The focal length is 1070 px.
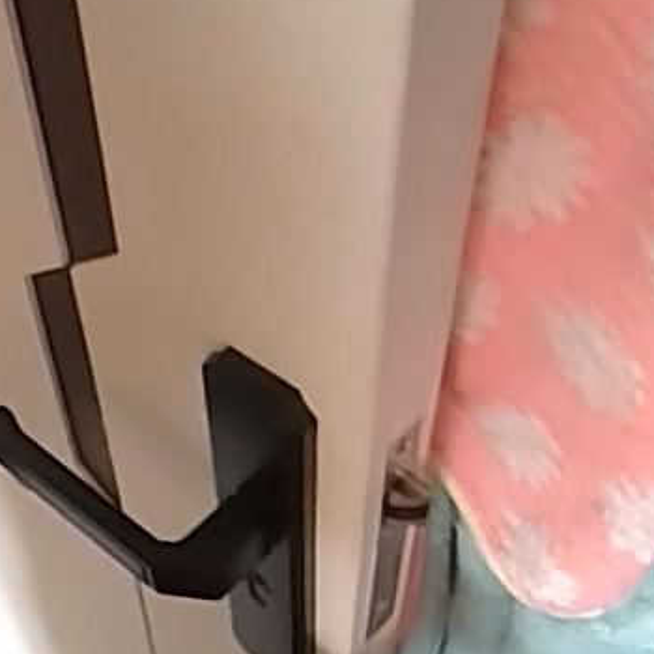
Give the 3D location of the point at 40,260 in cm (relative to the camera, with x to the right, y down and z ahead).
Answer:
(-12.4, -2.9, 45.3)

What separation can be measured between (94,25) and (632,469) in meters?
0.25

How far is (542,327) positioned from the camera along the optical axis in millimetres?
422

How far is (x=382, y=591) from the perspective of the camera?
48.6 centimetres

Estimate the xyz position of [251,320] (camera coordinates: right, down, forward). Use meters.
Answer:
(-0.027, -0.002, 0.374)

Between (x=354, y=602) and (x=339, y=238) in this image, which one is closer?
(x=339, y=238)

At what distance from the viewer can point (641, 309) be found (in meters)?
0.38

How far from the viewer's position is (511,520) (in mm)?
492

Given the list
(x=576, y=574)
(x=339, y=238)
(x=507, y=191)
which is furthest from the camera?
(x=576, y=574)

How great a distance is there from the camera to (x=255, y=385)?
387mm

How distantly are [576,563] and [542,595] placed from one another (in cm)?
3.5

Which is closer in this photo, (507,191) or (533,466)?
(507,191)

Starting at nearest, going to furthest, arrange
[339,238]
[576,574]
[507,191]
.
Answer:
[339,238] → [507,191] → [576,574]

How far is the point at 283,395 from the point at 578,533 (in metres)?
0.15

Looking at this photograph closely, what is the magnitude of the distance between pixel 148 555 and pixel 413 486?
0.11 m

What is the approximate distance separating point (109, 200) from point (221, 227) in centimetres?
5.5

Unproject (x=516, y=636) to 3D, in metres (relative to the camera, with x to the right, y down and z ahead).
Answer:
(0.096, 0.158, 0.555)

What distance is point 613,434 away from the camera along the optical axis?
16.40 inches

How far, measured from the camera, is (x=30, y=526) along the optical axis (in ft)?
2.48

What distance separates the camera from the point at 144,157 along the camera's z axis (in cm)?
35.8

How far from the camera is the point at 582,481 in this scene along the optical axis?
438mm

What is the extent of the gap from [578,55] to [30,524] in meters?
0.56
